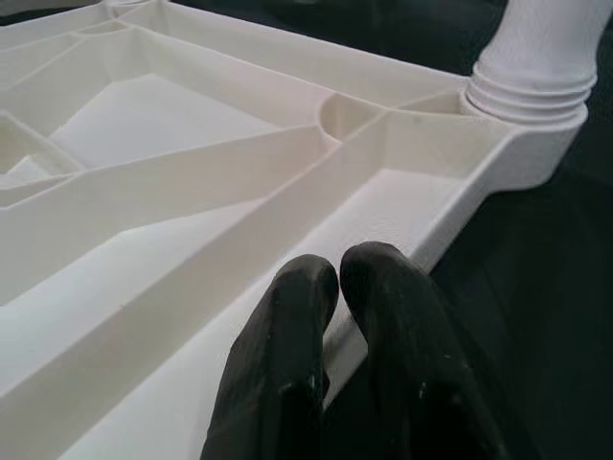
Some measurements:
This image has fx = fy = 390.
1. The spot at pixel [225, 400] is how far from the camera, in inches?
2.5 inches
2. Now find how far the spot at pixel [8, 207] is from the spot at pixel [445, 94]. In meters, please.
0.176 meters
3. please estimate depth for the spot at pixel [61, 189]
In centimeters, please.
13.7 centimeters
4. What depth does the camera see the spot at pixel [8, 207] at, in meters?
0.124 meters
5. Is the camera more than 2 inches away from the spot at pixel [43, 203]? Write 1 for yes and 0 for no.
1
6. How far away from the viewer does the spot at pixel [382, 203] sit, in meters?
0.161 meters
